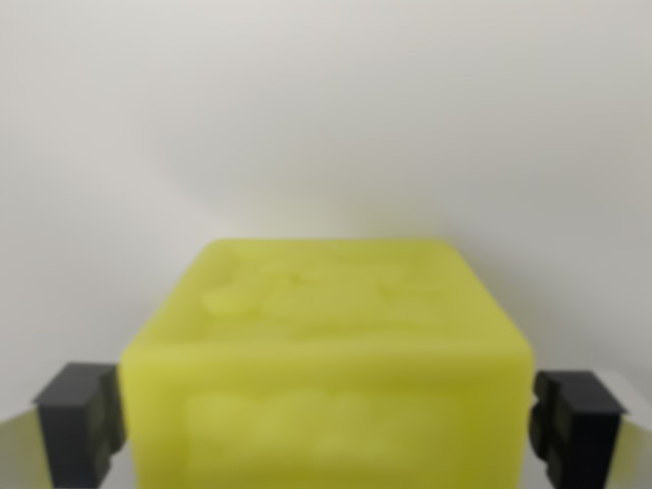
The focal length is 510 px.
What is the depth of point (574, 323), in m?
0.124
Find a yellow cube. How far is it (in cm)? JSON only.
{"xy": [326, 346], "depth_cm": 7.1}
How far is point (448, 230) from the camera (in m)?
0.117
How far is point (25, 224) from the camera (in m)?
0.115
